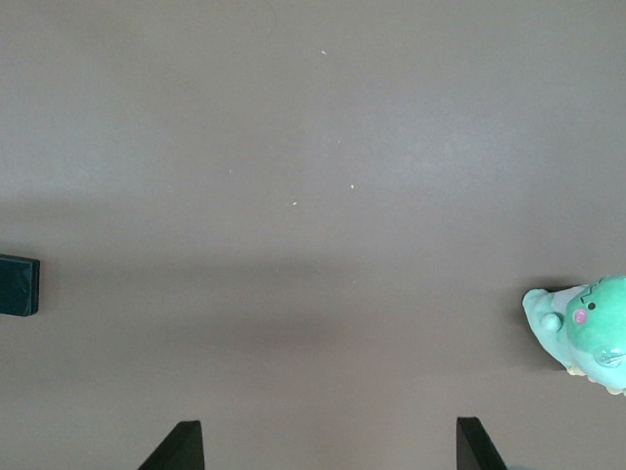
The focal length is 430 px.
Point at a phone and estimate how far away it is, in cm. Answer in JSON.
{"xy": [18, 286], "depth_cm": 61.0}
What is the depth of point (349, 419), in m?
0.649
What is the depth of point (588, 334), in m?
0.462
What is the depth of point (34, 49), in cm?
57.7
